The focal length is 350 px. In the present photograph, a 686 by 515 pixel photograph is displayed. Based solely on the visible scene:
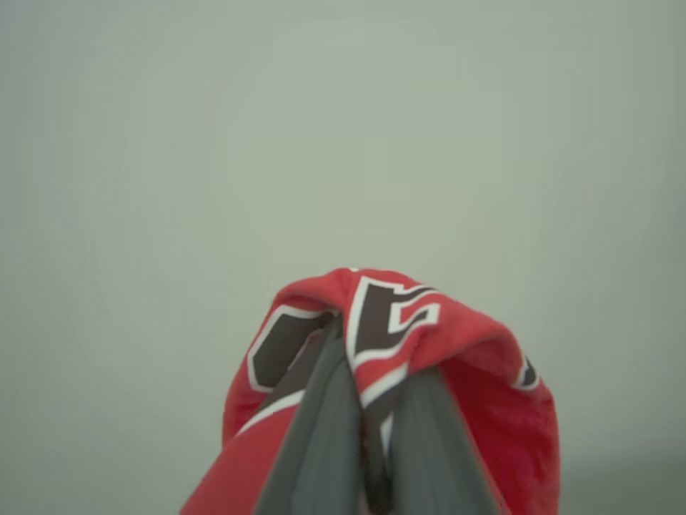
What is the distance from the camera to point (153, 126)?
51.2 cm

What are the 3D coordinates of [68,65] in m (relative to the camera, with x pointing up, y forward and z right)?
(0.264, 0.491, -0.377)

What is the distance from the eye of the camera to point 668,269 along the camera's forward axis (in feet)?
1.76

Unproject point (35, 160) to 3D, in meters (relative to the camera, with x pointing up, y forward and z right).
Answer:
(0.137, 0.511, -0.435)

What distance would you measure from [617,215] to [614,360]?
0.24m

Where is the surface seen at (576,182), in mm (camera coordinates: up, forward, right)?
(112, 500, 347)

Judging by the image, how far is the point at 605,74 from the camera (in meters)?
0.47

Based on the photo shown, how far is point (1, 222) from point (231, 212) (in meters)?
0.33

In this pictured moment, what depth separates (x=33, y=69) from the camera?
0.49 meters

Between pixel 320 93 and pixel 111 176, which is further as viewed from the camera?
pixel 111 176

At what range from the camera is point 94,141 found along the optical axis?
0.51m

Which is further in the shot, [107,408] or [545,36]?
[107,408]

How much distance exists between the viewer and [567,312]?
21.07 inches

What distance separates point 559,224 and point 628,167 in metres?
0.14

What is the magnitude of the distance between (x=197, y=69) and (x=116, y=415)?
55.1 cm

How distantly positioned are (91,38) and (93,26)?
17mm

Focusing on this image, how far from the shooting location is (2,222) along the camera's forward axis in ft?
1.71

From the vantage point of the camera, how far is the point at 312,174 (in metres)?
0.48

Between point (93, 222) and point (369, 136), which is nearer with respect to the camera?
point (369, 136)

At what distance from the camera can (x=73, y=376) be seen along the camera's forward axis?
0.57 m

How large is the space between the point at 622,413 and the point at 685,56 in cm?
57.6
